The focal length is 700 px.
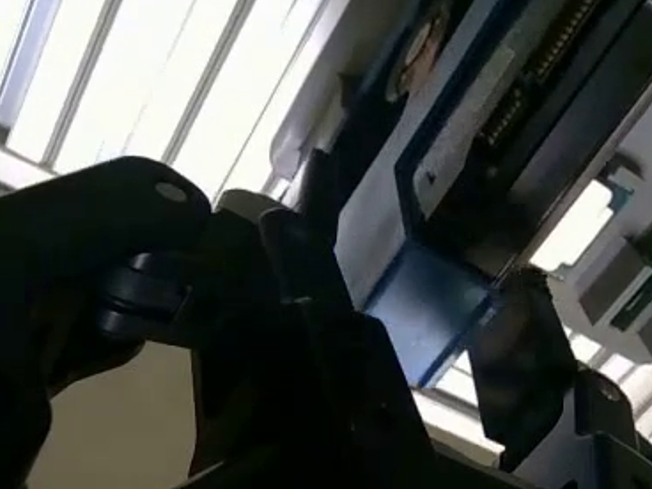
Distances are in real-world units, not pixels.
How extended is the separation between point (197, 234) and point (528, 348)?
0.211ft

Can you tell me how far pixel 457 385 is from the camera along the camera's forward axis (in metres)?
0.336

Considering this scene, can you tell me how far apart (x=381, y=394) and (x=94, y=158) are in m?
0.231

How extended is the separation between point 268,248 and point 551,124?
51mm

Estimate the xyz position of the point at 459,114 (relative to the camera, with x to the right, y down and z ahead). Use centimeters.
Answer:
(2.7, -2.6, 13.9)

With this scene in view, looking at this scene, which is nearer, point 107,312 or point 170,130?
point 107,312

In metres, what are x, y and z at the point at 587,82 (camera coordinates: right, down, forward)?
(0.042, -0.026, 0.110)

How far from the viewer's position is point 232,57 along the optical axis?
0.265 m

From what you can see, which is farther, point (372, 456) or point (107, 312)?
point (107, 312)

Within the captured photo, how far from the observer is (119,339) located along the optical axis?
9.8 cm

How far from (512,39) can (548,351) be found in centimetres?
5.8

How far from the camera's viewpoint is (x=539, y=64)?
11.1 cm

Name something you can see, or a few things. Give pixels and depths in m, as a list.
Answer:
- disk (571,46): 0.108 m

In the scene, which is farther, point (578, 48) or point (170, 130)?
point (170, 130)

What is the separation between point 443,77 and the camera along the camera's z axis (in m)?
0.150

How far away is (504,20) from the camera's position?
0.446 feet

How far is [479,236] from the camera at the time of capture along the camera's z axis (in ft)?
0.406

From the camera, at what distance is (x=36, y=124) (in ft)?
0.926
